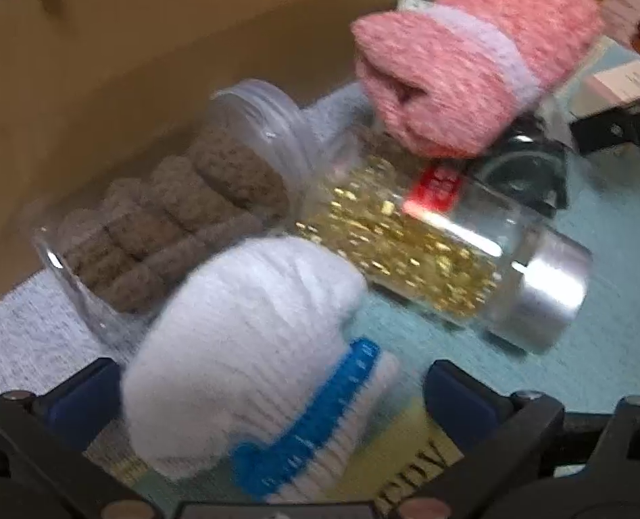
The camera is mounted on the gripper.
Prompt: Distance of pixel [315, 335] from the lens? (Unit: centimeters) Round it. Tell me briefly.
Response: Its depth is about 12cm.

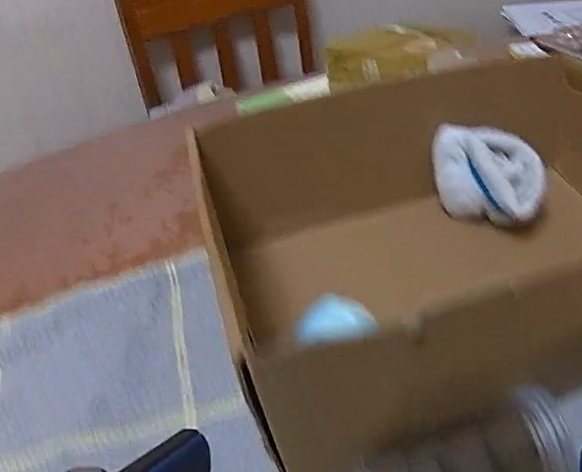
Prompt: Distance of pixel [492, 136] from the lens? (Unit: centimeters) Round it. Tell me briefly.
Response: Its depth is about 39cm.

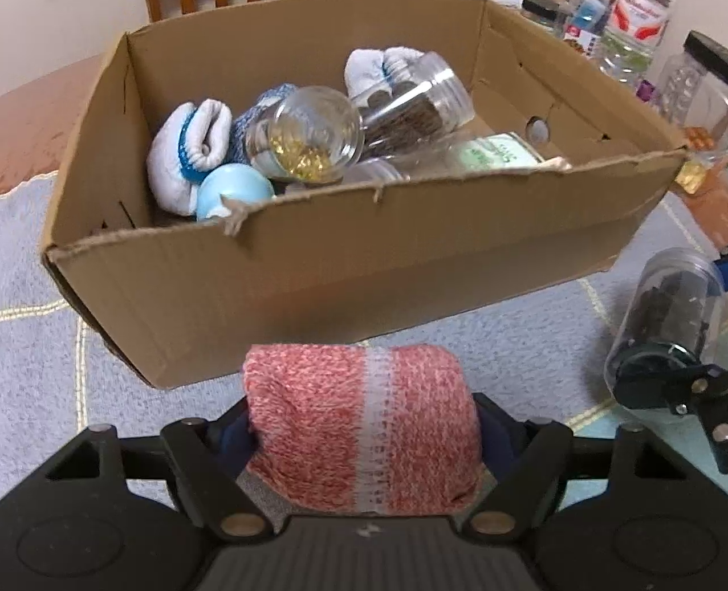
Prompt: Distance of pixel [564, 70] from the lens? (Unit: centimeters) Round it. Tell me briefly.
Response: Its depth is about 24cm.

